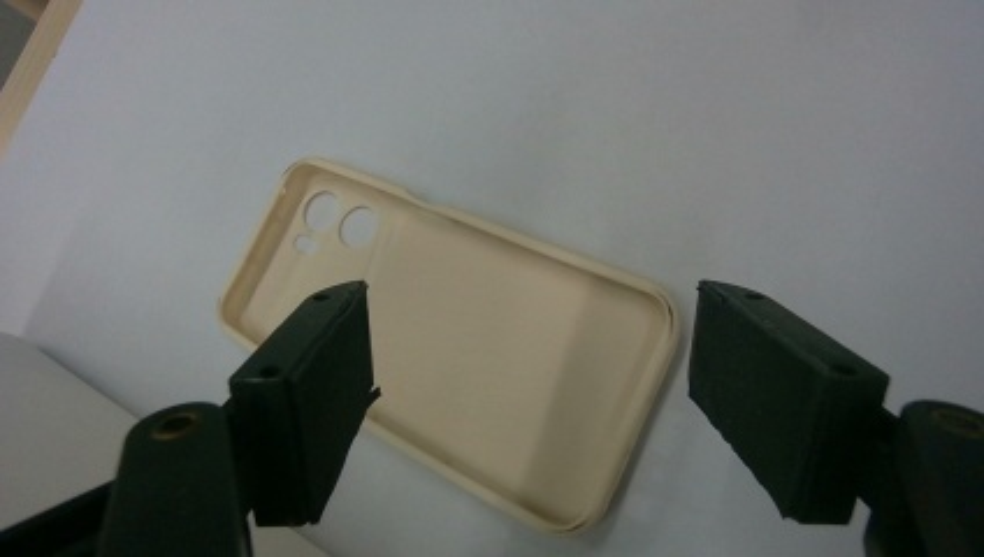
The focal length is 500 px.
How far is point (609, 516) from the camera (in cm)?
14.6
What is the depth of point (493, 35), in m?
0.207
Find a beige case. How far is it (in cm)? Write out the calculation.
Pixel: (523, 337)
Edge pixels: (397, 443), (490, 226)
Size in the image = √((490 − 397)² + (443 − 226)²) = 236 px
Physical size ≈ 8.1 cm
Distance from the camera = focal length × physical size / size in the image = 500 × 8.1 / 236 = 17.2 cm
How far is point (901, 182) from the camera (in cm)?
14.4
